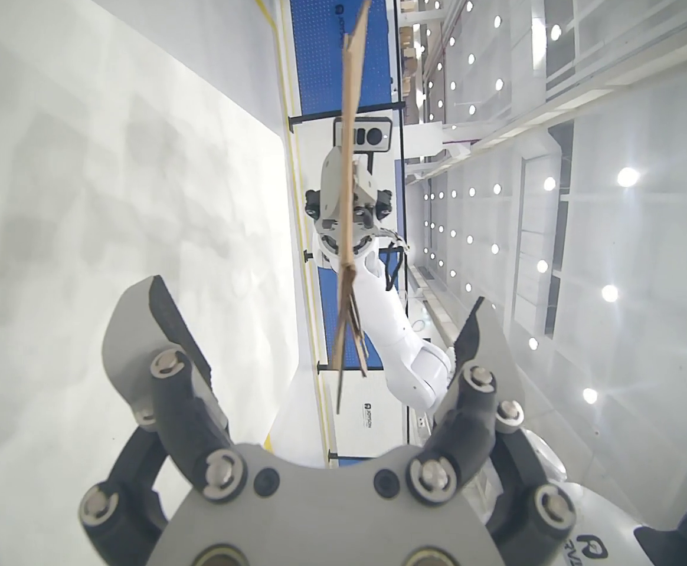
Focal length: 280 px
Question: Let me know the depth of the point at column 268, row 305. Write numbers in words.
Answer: fifty-six centimetres

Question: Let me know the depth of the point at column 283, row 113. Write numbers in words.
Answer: two hundred sixty-five centimetres

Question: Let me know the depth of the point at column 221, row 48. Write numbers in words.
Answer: one hundred fifty-two centimetres

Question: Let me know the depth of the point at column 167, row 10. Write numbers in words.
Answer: one hundred seven centimetres

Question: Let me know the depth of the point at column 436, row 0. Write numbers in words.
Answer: five hundred forty-three centimetres

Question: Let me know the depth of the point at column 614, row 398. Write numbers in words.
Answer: three hundred sixty centimetres

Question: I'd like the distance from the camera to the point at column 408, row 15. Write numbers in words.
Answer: five hundred thirty-three centimetres

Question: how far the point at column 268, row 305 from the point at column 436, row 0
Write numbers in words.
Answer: seven hundred eighty-two centimetres

